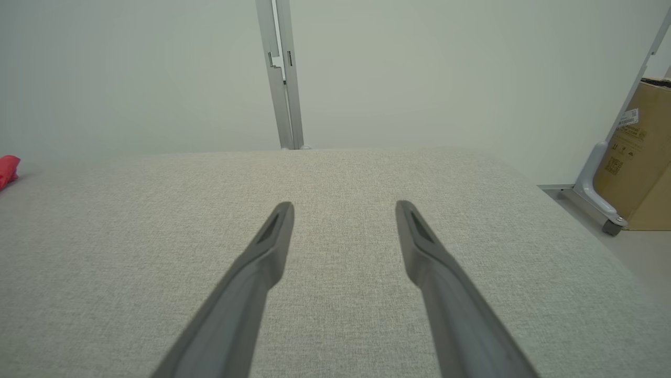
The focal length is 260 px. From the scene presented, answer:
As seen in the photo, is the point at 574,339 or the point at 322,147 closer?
the point at 574,339

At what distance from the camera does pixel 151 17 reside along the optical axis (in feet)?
1.913

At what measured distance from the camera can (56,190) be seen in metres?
0.357

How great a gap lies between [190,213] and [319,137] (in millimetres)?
509

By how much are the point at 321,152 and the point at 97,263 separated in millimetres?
315

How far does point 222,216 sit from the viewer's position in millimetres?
288

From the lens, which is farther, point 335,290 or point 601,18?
point 601,18

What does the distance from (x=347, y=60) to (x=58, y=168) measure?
2.045 feet

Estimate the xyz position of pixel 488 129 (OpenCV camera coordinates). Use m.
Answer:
(0.431, -0.165, 0.726)

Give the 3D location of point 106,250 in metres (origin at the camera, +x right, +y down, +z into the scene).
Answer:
(-0.229, 0.062, 0.251)

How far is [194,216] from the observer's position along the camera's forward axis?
290mm

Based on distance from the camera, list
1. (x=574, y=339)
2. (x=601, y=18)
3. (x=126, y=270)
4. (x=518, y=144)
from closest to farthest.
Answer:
(x=574, y=339)
(x=126, y=270)
(x=601, y=18)
(x=518, y=144)

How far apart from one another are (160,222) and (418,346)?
0.282m

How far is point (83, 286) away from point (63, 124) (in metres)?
0.794

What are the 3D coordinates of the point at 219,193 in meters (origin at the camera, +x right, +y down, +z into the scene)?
(-0.146, 0.008, 0.326)

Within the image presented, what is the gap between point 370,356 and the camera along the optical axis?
0.566 ft

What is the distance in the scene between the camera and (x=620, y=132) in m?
0.733

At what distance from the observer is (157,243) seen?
257mm

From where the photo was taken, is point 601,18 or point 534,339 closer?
point 534,339

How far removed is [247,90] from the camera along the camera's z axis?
67.6cm

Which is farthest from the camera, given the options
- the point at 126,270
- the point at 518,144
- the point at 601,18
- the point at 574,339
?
the point at 518,144

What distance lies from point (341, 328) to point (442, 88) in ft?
2.172

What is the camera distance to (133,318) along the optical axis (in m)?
0.194
